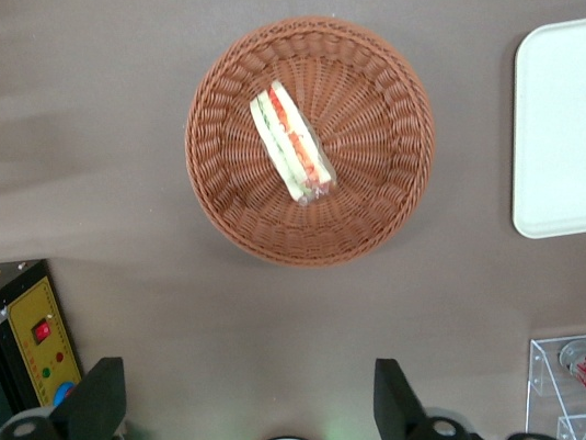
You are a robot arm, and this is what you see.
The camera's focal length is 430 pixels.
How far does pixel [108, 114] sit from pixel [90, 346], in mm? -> They're about 359 mm apart.
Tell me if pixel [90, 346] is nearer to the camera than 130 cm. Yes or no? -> Yes.
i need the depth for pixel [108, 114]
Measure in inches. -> Close to 21.5 in.
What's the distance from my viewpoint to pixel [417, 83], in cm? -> It's about 47.6 cm away.
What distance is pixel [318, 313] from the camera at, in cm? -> 62.9 cm.
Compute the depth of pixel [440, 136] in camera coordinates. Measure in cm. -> Roughly 54.9 cm from the viewpoint.
